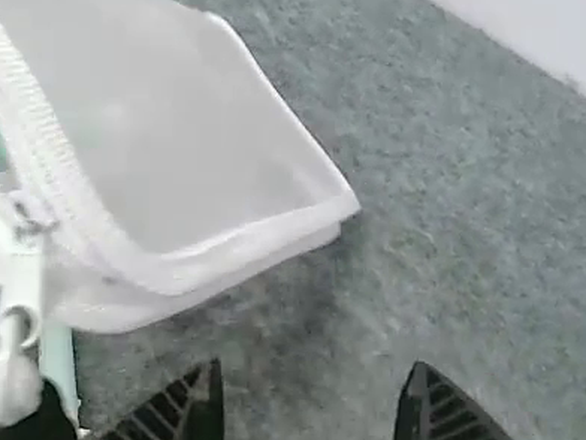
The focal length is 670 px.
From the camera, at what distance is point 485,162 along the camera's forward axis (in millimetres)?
391

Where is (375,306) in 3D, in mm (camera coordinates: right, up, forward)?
(37, -38, 300)

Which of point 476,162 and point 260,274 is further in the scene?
point 476,162

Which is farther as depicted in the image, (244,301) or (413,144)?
(413,144)

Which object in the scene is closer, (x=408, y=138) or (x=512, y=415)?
(x=512, y=415)

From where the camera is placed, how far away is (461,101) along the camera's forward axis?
41.7 centimetres

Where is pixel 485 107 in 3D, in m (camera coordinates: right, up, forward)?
(0.118, 0.069, 0.421)

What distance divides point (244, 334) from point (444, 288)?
0.11 meters

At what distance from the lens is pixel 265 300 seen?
278mm

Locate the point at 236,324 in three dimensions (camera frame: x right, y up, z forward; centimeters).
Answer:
(-2.2, -4.1, 26.7)

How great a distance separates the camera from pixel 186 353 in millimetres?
253

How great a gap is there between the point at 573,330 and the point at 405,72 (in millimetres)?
179

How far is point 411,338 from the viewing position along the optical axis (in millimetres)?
296

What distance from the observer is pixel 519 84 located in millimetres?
442

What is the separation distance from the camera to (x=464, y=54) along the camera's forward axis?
44.2 centimetres

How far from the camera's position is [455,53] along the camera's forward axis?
44.0 centimetres

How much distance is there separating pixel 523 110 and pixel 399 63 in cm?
8.5

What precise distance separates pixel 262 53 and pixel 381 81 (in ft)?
0.24

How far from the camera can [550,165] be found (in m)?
0.41

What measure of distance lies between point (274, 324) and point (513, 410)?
0.374ft

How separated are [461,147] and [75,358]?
0.814 feet
